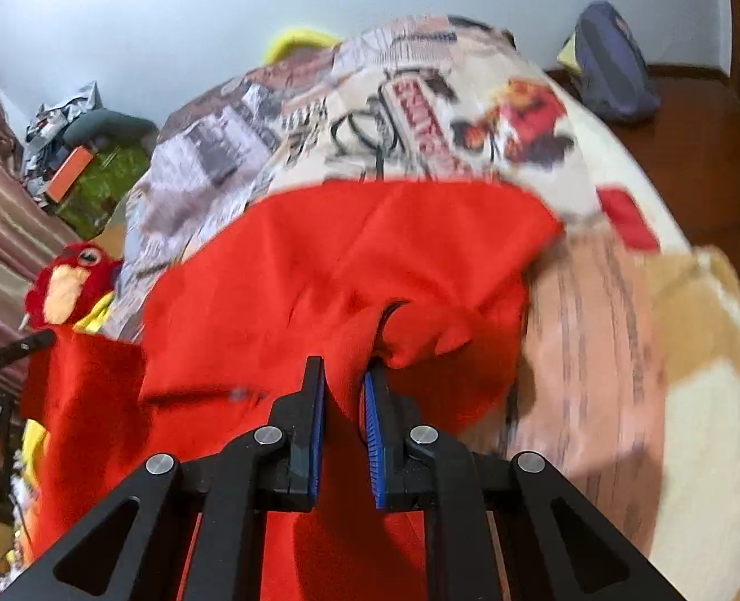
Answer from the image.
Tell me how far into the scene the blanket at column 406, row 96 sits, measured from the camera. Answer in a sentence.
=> The camera sees the blanket at column 406, row 96 at a depth of 39.8 cm.
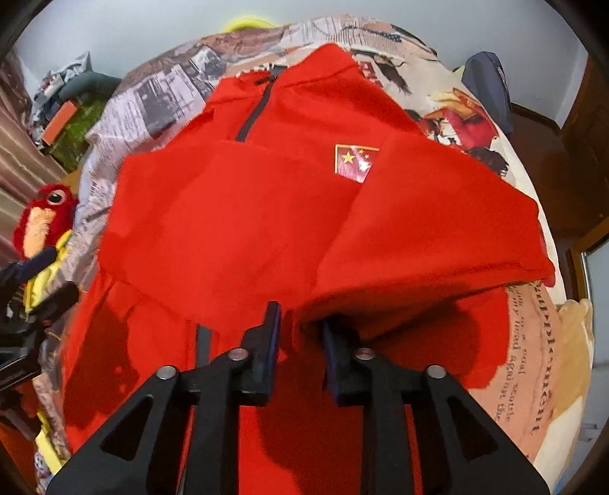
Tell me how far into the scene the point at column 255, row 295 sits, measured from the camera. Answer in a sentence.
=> The camera sees the point at column 255, row 295 at a depth of 14.3 cm.
